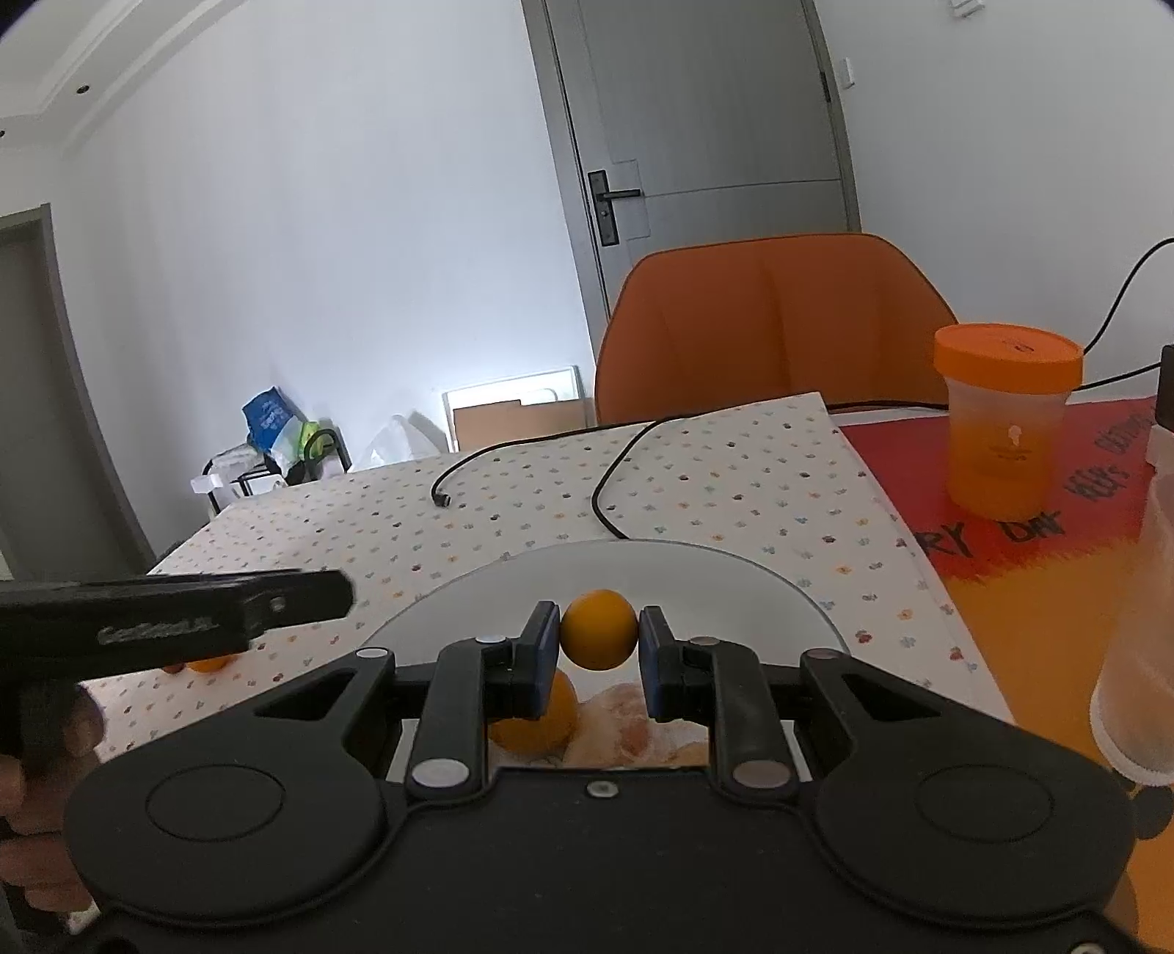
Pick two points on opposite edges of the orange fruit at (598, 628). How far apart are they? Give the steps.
Physical span ≈ 2.0 cm
Edges: (598, 590), (598, 670)
Span in the image = 670 − 590 = 80 px
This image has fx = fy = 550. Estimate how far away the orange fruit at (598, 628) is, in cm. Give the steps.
Distance = focal length × physical span / span in the image = 550 × 2.0 / 80 = 13.8 cm
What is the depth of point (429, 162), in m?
1.430
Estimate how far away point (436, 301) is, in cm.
163.7
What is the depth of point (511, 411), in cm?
171.1
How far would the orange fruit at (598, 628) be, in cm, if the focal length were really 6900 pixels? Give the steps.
Distance = focal length × physical span / span in the image = 6900 × 2.0 / 80 = 172.5 cm
